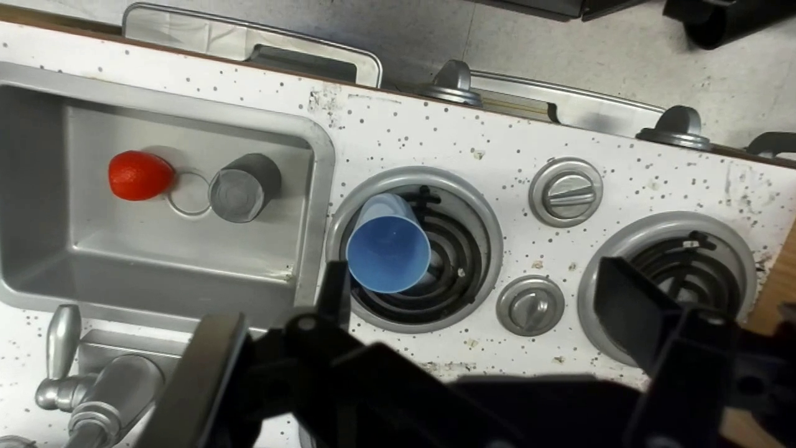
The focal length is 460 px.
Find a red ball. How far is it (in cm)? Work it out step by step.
Position in the image: (140, 177)
Edge pixels: (143, 151), (143, 200)
Span in pixels = 200 − 151 = 49 px
Physical span ≈ 4.0 cm
Depth = focal length × physical span / span in pixels = 460 × 4.0 / 49 = 37.6 cm
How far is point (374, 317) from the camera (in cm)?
34.6
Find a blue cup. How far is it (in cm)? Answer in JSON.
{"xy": [388, 255], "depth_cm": 26.0}
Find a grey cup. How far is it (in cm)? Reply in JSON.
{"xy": [239, 192], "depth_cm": 33.7}
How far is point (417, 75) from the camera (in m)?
0.836
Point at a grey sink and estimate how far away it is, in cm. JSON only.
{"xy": [155, 239], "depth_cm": 41.3}
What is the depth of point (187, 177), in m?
0.395
